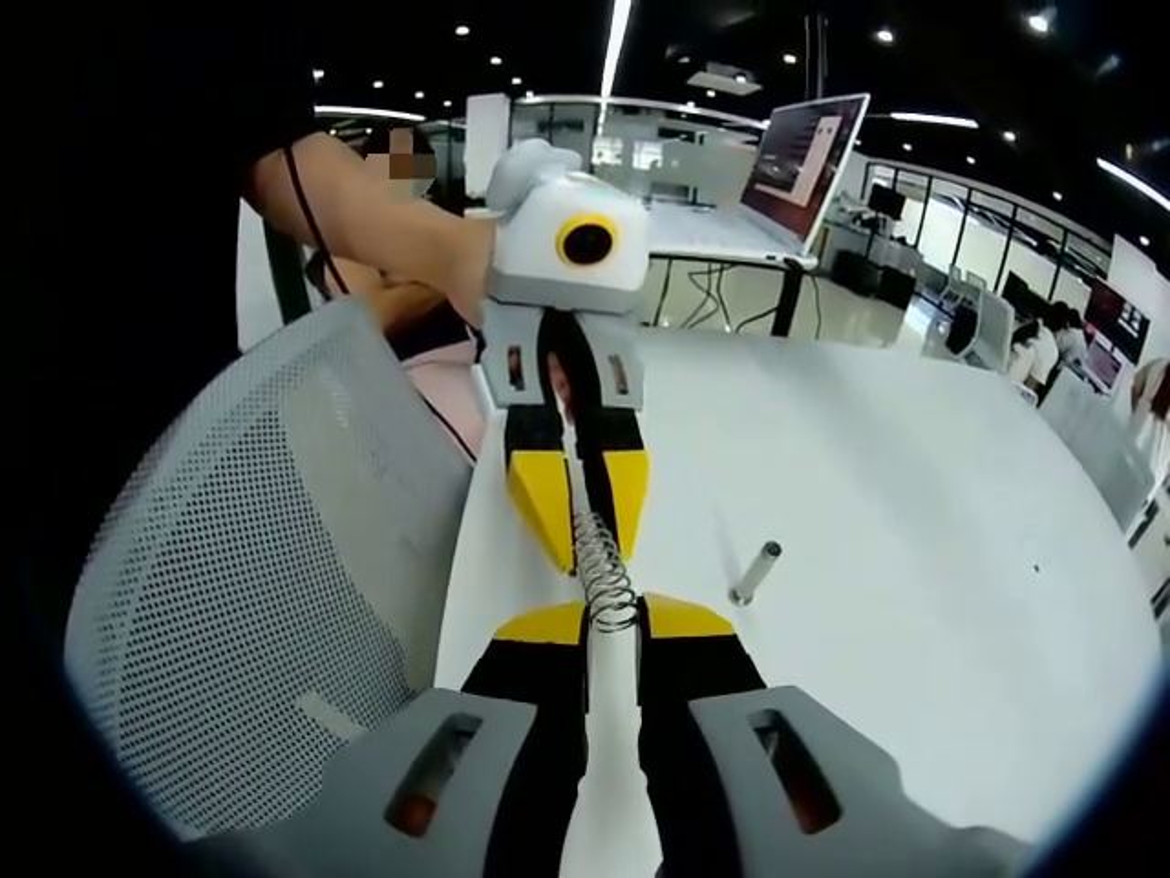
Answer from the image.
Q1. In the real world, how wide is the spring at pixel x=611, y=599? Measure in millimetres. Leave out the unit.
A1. 17

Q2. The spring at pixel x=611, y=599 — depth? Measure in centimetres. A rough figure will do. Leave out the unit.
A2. 12

